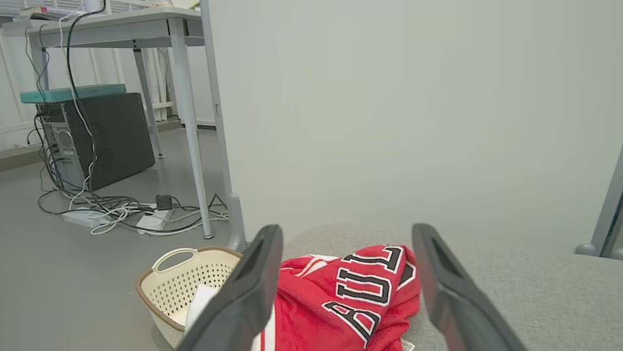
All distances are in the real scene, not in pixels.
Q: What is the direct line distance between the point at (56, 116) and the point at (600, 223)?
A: ~220.7 cm
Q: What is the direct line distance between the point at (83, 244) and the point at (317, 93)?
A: ~110.9 cm
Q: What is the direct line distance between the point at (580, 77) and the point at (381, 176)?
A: ~46.8 cm
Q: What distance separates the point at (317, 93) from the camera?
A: That's 84.8 cm.
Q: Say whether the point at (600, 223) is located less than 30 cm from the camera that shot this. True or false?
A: False
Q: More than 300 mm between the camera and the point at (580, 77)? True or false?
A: True
